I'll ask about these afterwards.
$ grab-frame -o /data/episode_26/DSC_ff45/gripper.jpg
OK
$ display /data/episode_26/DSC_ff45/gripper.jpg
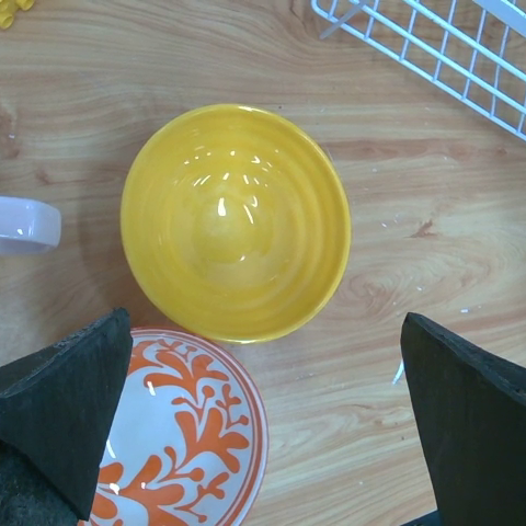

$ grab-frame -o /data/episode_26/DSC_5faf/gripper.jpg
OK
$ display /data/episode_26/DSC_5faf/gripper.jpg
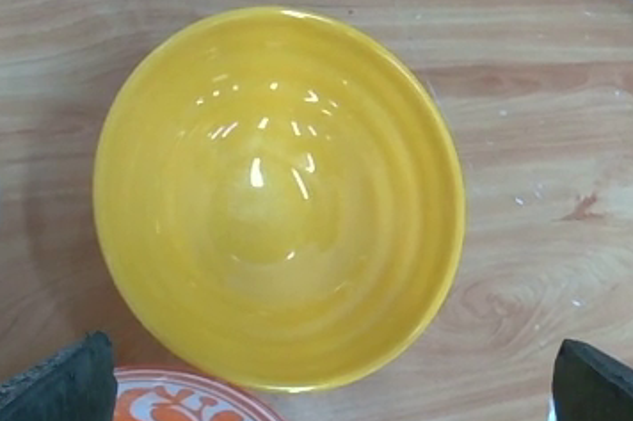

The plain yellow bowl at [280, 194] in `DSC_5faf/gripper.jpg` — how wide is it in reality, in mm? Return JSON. {"value_mm": 125}
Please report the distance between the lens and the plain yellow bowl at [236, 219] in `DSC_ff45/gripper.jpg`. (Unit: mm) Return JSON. {"value_mm": 279}
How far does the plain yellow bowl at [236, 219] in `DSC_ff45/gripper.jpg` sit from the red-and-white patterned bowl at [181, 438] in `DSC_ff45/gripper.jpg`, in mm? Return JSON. {"value_mm": 127}
